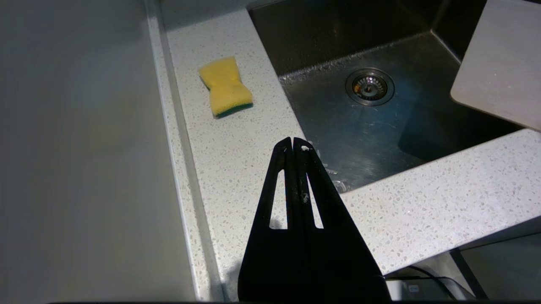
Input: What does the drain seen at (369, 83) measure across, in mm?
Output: 107
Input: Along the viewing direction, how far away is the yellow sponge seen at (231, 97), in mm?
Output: 387
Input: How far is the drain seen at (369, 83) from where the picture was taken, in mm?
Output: 625
